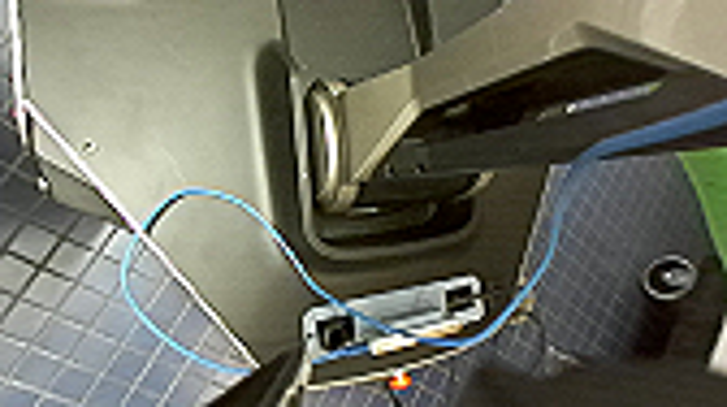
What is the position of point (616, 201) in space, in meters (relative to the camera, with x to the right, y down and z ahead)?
(0.737, -0.037, 1.100)

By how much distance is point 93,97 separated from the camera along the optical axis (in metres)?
0.33

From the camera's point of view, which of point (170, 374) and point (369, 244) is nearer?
point (369, 244)

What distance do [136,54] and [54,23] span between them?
0.06m

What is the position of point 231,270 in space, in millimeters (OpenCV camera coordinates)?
(-119, 53, 363)

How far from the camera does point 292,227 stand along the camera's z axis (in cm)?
37.7

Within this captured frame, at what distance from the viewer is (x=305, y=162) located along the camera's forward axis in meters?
0.36

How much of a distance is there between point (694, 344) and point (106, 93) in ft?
4.12

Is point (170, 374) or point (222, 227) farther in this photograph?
point (170, 374)

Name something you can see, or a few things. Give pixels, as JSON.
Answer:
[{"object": "blue cable", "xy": [127, 274]}]

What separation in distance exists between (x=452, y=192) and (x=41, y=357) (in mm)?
643

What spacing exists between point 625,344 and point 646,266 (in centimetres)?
24.1

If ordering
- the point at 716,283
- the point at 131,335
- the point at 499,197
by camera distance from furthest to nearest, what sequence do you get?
the point at 716,283
the point at 131,335
the point at 499,197

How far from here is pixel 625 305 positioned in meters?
1.12

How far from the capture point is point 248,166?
0.38 m

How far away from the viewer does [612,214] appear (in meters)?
1.09

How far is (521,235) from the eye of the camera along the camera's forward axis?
50.1cm

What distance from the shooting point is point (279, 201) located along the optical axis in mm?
379
